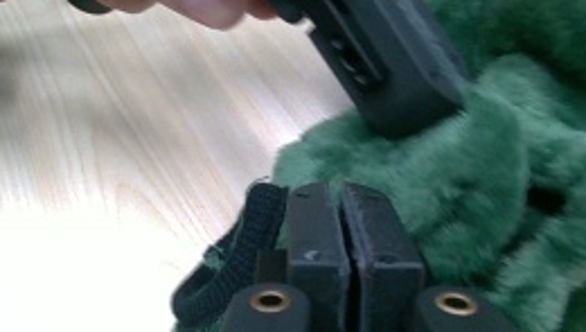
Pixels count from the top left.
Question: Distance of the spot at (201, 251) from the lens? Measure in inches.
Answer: That's 7.2 inches.

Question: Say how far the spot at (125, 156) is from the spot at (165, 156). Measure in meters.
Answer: About 0.019 meters apart.

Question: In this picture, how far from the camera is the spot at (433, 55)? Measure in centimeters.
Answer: Close to 13.0 centimeters.

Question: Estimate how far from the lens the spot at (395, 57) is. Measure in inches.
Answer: Somewhere near 5.0 inches.

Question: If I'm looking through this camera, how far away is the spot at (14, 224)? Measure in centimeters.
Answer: Roughly 19.9 centimeters.

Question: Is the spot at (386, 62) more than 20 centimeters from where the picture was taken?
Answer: no

